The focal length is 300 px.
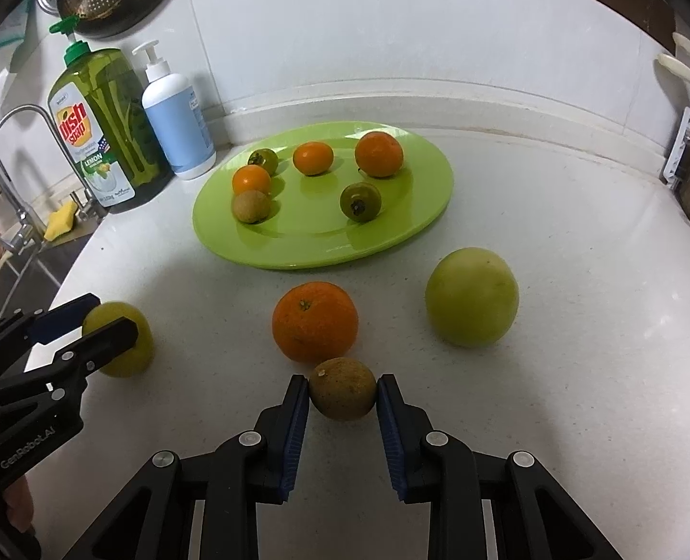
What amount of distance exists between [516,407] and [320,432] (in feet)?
0.326

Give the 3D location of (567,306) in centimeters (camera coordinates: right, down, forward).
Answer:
(14.4, 1.4, 15.2)

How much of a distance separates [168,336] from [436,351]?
0.168 metres

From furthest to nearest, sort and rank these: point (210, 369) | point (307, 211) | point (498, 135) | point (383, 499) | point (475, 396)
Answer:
point (498, 135) → point (307, 211) → point (210, 369) → point (475, 396) → point (383, 499)

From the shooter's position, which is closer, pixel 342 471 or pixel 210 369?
pixel 342 471

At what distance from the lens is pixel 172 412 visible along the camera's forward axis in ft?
0.448

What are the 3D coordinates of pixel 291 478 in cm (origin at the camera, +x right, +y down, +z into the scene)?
(-1.5, 5.5, 6.8)

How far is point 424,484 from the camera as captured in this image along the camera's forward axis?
0.196ft

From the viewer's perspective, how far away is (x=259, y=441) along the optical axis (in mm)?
70

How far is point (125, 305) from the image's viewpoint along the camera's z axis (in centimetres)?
14.5

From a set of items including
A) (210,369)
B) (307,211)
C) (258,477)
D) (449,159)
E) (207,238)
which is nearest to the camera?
(258,477)

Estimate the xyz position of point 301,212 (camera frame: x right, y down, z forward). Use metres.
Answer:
(-0.033, -0.053, 0.225)

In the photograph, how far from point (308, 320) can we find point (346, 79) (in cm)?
31.0

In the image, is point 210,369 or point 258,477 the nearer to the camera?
point 258,477

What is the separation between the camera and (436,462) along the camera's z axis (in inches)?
2.58

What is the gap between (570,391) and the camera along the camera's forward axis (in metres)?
0.118

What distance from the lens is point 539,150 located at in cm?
28.4

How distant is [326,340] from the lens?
0.421 feet

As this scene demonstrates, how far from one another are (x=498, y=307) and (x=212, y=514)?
12.9 cm

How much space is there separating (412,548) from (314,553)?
44 mm

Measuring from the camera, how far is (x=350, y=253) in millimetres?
171

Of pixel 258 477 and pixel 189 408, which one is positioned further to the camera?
pixel 189 408

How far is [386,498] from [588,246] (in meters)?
0.236
